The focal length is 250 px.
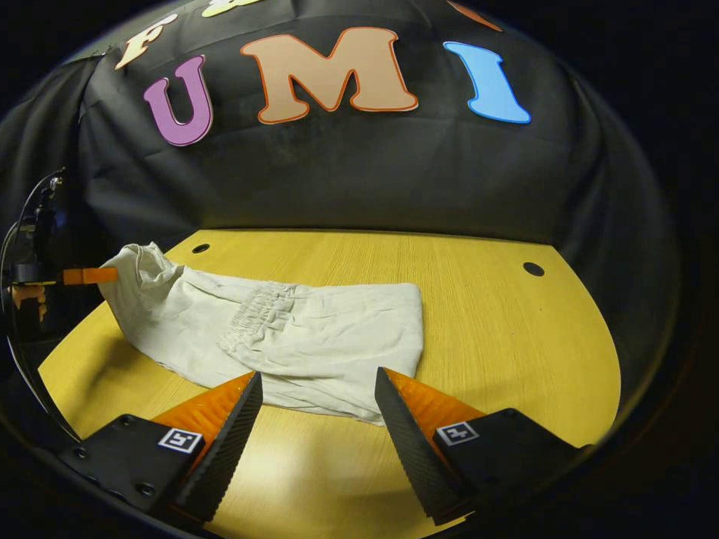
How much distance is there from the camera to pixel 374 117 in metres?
0.437

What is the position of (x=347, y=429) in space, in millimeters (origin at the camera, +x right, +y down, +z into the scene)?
(-3, 196, 210)

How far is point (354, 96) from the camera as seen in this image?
405 millimetres

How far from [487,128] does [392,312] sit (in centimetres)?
50.5

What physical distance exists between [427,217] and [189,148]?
26.58 inches

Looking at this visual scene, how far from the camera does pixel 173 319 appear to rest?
337 millimetres

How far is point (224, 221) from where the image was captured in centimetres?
64.7

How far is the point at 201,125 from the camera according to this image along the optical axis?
42.2cm

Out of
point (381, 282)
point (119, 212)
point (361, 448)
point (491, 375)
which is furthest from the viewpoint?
point (119, 212)

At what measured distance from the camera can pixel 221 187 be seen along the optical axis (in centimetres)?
56.6

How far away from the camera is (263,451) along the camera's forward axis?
6.93 inches

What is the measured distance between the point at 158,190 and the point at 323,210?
0.564 metres

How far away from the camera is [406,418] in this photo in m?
0.091

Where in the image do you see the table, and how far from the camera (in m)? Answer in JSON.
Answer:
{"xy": [510, 337], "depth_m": 0.311}

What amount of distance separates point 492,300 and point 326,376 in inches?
12.51

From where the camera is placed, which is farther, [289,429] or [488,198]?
[488,198]

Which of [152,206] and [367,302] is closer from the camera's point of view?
[367,302]

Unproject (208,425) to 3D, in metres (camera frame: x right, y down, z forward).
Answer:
(-0.061, 0.078, 0.069)
